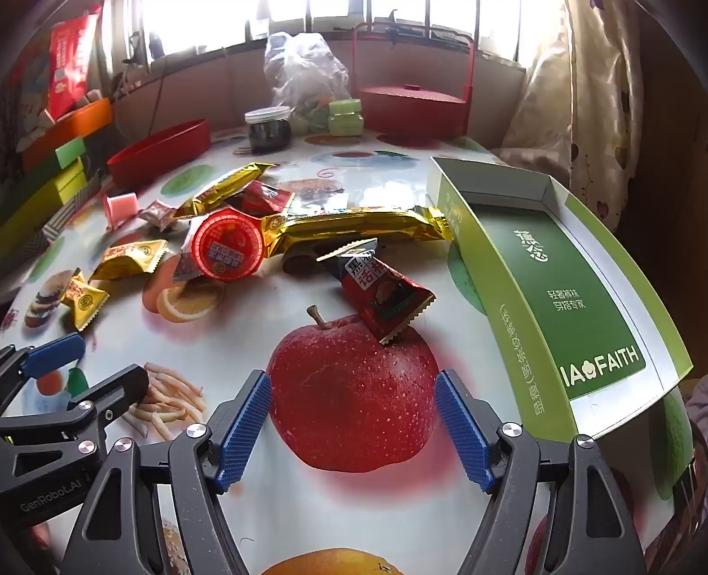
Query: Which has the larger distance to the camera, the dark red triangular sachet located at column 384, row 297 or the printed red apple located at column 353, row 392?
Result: the dark red triangular sachet
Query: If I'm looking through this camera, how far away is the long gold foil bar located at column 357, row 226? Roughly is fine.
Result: 18 centimetres
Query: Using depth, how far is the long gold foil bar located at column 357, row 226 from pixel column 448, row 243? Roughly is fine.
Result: 7 centimetres
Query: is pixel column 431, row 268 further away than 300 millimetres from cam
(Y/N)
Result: N
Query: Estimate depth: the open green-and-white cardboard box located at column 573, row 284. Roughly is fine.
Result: 16 centimetres
